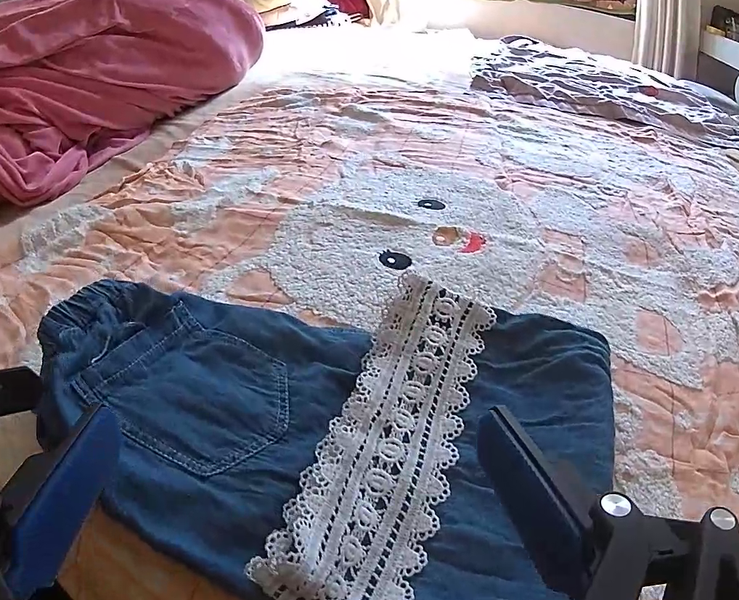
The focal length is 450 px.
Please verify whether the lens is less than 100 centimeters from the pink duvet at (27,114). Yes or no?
Yes.

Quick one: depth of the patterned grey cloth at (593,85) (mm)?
Roughly 912 millimeters from the viewpoint.

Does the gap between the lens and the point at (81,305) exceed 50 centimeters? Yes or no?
No.

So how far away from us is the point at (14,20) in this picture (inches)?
Its depth is about 20.1 inches.

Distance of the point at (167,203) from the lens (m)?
0.489 meters, roughly.

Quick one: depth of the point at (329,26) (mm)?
It's about 1911 millimeters away.

